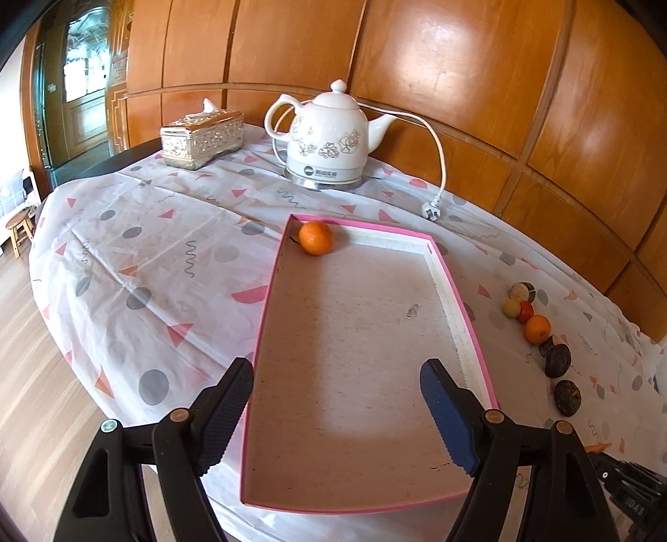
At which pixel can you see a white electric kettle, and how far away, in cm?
[328, 151], 40.4 cm

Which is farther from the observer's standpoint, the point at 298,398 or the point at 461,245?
the point at 461,245

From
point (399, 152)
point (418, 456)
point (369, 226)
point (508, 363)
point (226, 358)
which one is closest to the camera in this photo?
point (418, 456)

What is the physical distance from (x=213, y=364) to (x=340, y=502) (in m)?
0.142

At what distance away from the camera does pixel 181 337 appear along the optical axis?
0.199 meters

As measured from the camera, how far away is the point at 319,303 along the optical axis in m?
0.253

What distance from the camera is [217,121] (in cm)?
45.7

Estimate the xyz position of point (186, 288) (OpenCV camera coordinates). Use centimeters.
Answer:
(-14.9, 1.6, 24.1)

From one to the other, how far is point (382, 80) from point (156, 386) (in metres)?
0.601

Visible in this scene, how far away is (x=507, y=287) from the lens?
1.122ft

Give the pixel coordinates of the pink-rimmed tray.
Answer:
[460, 308]

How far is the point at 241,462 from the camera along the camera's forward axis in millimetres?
114

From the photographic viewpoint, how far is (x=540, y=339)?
25.6 centimetres

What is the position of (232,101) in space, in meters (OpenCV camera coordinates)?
(-0.283, -0.482, 0.601)

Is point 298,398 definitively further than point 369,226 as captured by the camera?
No

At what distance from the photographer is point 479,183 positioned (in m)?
0.462

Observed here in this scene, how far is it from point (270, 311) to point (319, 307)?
0.046 meters

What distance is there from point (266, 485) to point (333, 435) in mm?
61

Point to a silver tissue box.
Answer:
(202, 137)

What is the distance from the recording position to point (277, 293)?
25.2cm
